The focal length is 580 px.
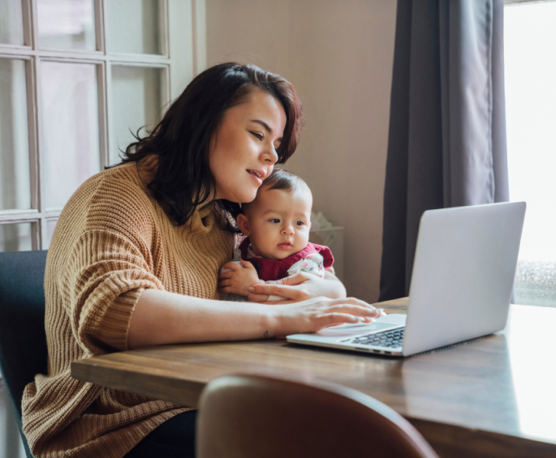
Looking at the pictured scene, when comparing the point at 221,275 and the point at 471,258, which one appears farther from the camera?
the point at 221,275

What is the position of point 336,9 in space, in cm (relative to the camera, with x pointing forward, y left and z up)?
(286, -29, 108)

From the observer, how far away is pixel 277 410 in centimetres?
48

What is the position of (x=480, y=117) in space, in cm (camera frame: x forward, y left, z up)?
(222, -77, 43)

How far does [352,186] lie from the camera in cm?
288

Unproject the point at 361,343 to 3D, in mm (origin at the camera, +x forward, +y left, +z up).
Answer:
(1010, -145, -198)

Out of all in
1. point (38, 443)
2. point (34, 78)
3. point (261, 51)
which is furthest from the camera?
point (261, 51)

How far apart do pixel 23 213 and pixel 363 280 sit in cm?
155

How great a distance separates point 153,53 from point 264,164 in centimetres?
127

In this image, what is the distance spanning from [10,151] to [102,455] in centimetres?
138

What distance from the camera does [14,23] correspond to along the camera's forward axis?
2.06 metres

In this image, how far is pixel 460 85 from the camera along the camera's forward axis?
2.18 metres

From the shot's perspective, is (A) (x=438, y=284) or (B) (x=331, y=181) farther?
(B) (x=331, y=181)

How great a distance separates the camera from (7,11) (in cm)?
204

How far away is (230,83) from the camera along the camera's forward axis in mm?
1506

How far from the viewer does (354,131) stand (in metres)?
2.85

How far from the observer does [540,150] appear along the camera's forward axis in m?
2.30

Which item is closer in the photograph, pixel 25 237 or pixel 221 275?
pixel 221 275

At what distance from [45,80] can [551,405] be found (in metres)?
2.04

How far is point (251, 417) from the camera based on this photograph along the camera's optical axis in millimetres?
493

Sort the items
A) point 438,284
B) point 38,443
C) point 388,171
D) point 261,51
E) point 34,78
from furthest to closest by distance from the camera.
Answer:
point 261,51 > point 388,171 > point 34,78 > point 38,443 > point 438,284

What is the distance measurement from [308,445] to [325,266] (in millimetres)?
1242

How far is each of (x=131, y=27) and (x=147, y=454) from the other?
6.12 ft
